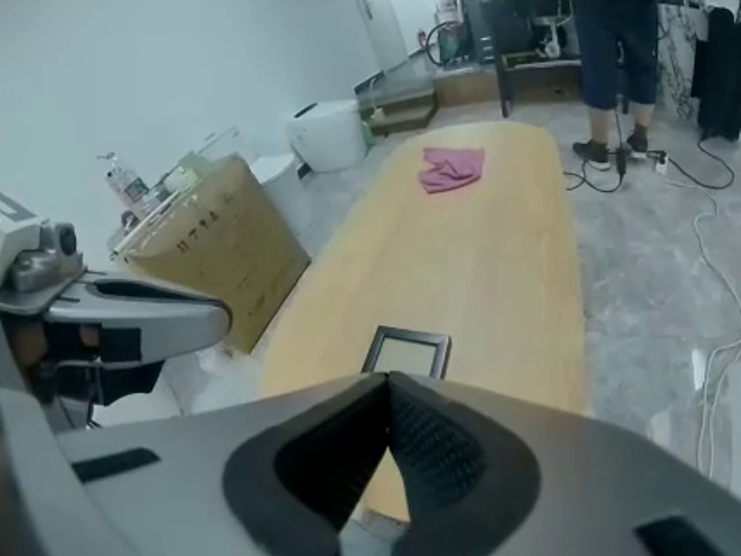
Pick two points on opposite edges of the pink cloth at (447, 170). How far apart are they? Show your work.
Real size ≈ 13.6 cm
Endpoints: (425, 170), (480, 172)
Size in the image = sqrt((480 - 425)^2 + (172 - 170)^2) = 55 px
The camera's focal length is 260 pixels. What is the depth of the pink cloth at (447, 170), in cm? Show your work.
Distance from the camera = focal length * real size / size in the image = 260 * 13.6 / 55 = 64.3 cm
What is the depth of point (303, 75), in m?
2.091
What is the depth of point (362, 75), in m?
2.871
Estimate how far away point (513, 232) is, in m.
0.437
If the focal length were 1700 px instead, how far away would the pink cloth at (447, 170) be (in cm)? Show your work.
Distance from the camera = focal length * real size / size in the image = 1700 * 13.6 / 55 = 420.4 cm
